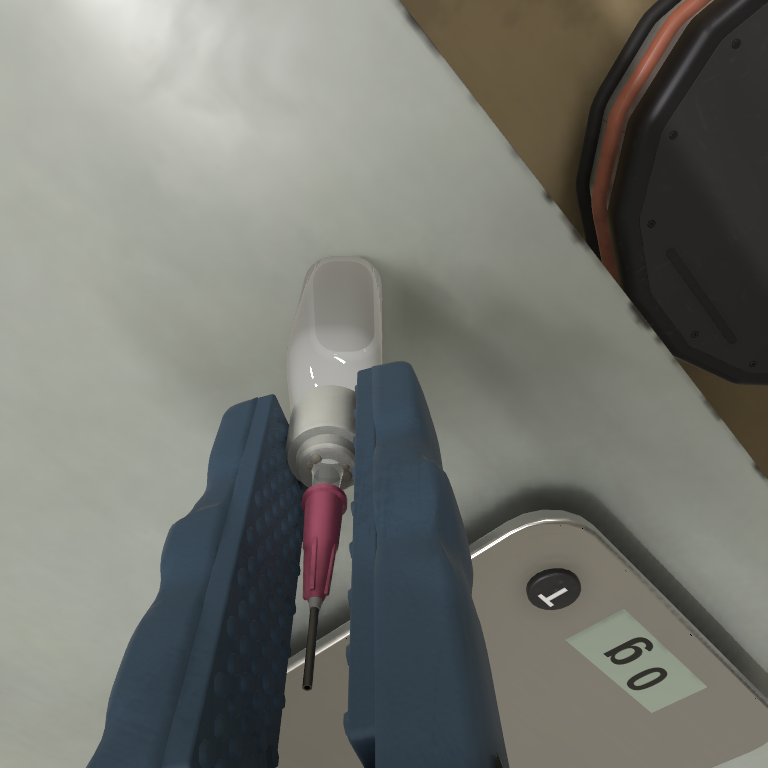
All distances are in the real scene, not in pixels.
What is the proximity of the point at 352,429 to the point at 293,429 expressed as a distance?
0.038 feet

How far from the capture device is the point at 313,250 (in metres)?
0.176

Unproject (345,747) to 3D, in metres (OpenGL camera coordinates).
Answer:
(-0.016, -0.147, -0.266)

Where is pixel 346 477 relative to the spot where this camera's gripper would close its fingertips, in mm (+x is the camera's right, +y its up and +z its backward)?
(-4, -11, 13)

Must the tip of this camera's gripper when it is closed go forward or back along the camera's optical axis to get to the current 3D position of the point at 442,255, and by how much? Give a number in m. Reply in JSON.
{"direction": "forward", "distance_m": 0.040}

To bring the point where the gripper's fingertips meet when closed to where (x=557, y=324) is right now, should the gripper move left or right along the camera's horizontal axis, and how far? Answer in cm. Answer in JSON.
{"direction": "right", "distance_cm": 5.3}

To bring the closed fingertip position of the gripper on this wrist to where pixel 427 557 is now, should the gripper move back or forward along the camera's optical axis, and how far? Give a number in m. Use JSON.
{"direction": "back", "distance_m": 0.053}

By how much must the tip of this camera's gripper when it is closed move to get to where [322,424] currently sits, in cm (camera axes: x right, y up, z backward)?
(-0.8, -0.1, 1.4)

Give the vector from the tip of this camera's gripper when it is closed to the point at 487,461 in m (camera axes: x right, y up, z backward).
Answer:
(0.037, -0.019, -0.077)

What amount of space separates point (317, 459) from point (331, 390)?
16mm

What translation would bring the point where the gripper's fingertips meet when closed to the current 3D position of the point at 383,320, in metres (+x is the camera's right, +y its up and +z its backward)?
(0.003, 0.024, -0.050)

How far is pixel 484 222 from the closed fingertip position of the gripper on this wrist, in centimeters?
6.7

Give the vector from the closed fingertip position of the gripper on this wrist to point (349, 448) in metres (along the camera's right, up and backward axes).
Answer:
(-0.003, -0.006, 0.014)

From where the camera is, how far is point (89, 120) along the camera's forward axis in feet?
0.518

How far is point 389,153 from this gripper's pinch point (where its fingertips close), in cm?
6.9

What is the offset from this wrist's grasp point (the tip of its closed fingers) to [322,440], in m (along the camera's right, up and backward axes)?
(-0.008, -0.004, 0.015)

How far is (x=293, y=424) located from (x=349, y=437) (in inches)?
0.48

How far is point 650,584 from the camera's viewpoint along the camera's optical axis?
222 mm

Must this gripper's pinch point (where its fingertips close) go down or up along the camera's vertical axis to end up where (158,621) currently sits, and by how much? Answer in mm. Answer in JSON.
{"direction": "down", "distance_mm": 25}

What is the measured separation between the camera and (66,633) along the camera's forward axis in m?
0.255
